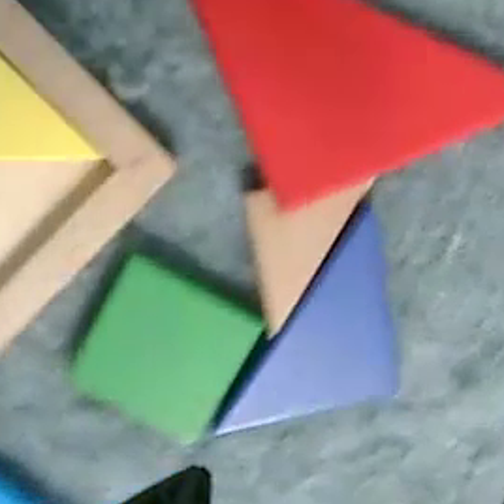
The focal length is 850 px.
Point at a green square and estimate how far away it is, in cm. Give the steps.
Position in the image: (164, 348)
Opposite edges: (97, 315), (230, 385)
Span in pixels = sqrt((230 - 97)**2 + (385 - 315)**2) = 150 px
Actual span ~ 3.6 cm
Distance from the camera = focal length * actual span / span in pixels = 850 * 3.6 / 150 = 20.4 cm
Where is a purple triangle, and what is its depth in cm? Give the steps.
Position in the image: (331, 358)
Opposite edges: (290, 317), (396, 388)
Span in pixels = sqrt((396 - 290)**2 + (388 - 317)**2) = 128 px
Actual span ~ 3.3 cm
Distance from the camera = focal length * actual span / span in pixels = 850 * 3.3 / 128 = 21.9 cm
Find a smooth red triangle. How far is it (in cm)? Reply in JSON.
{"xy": [345, 91], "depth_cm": 19.0}
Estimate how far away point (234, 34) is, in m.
0.186
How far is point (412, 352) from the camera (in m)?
0.218
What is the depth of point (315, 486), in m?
0.225
